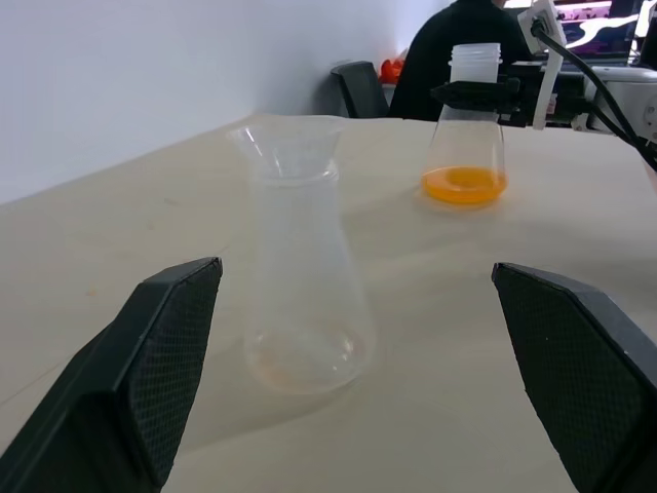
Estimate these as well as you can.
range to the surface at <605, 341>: 0.064m
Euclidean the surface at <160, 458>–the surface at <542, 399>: 0.072m
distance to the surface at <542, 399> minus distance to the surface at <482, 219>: -0.347m
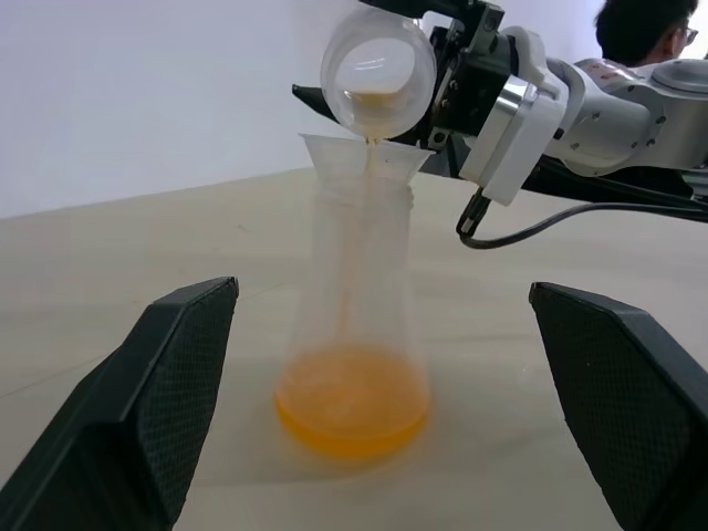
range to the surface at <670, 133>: 0.255m
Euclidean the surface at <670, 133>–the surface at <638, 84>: 0.036m
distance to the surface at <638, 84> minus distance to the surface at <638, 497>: 0.184m
